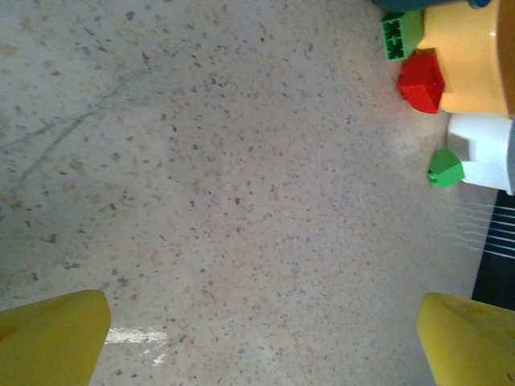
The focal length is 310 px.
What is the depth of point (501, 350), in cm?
6.2
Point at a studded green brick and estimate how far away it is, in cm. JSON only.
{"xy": [399, 36], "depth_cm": 24.2}
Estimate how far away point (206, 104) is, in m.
0.14
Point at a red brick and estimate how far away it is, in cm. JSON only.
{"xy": [421, 80], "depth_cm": 26.2}
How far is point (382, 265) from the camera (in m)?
0.31
